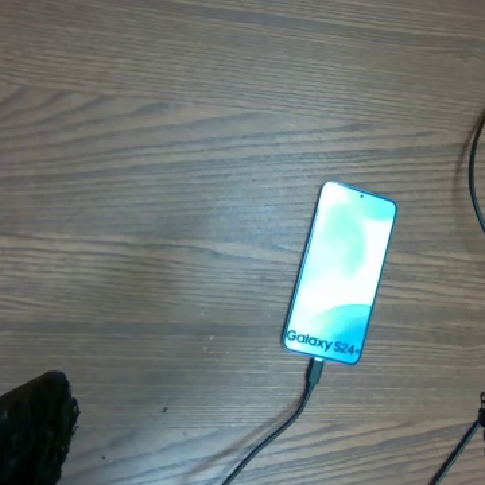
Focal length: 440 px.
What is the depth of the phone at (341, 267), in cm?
40.4
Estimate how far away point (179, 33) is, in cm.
38.7
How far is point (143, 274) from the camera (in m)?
0.38
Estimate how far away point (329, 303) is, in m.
0.40
